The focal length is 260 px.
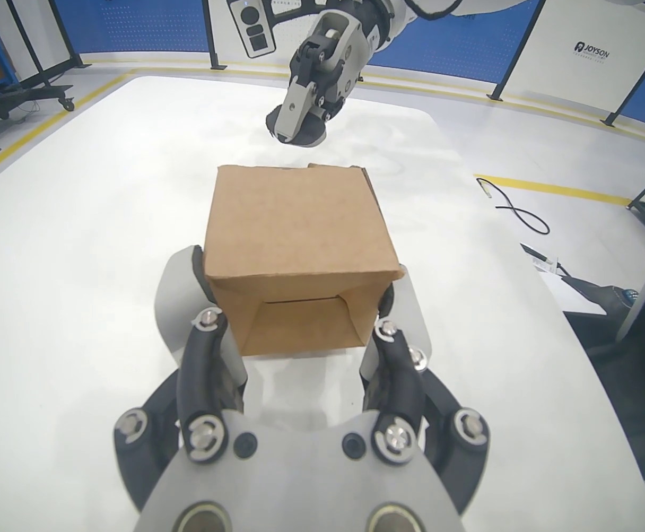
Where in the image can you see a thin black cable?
[521,216]

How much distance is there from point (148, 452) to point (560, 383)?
0.26 meters

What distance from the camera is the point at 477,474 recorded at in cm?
6.1

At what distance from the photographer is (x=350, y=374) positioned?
0.17m

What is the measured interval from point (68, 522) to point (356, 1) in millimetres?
421

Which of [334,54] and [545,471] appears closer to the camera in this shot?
[545,471]

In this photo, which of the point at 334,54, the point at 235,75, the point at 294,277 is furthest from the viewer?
the point at 235,75

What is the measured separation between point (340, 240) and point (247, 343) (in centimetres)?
7.7

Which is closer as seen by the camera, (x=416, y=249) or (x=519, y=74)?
(x=416, y=249)

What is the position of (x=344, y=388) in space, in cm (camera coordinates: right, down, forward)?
(1.4, 7.7, 16.0)

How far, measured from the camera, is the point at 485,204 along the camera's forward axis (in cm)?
33.0

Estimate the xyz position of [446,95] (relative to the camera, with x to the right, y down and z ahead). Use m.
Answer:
(1.272, -1.743, 2.603)

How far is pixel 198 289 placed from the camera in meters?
0.09

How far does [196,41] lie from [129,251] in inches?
125.74

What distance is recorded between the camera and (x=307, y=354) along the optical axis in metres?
0.17

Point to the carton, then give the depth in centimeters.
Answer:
[298, 238], 10.4 centimeters

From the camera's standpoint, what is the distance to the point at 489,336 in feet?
0.67

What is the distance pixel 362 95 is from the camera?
7.691 feet

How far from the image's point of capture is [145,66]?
2.38 meters
